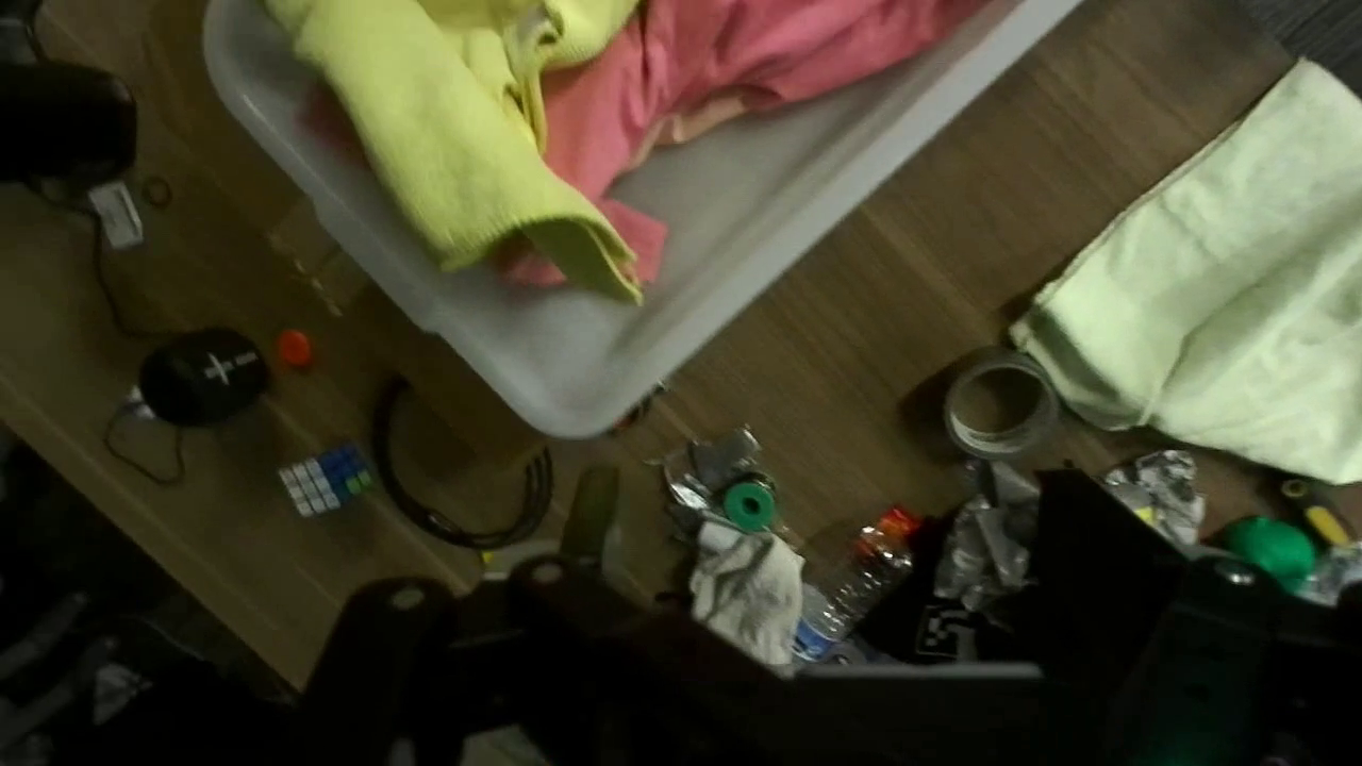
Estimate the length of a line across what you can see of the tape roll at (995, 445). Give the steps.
Actual size: about 9.6 cm
Edge pixels: (970, 357), (1024, 451)
Size in the image = sqrt((1024 - 970)^2 + (451 - 357)^2) = 108 px
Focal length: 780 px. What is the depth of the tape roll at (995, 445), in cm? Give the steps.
Distance from the camera = focal length * actual size / size in the image = 780 * 9.6 / 108 = 69.3 cm
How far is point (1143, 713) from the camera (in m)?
0.078
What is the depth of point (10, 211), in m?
0.886
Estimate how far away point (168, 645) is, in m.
2.125
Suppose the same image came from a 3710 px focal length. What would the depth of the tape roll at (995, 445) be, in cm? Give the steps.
Distance from the camera = focal length * actual size / size in the image = 3710 * 9.6 / 108 = 329.8 cm
